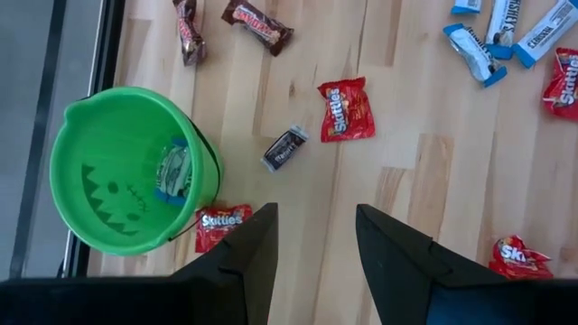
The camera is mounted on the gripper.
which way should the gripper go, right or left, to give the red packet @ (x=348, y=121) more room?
left
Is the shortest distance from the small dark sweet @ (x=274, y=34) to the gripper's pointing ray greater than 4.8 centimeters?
Yep.
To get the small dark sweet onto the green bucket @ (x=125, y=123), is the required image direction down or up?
down
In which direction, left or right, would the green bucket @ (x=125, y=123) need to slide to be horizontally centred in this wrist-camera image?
right
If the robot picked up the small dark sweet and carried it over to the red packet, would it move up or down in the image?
down
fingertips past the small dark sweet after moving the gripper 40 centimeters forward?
Yep.
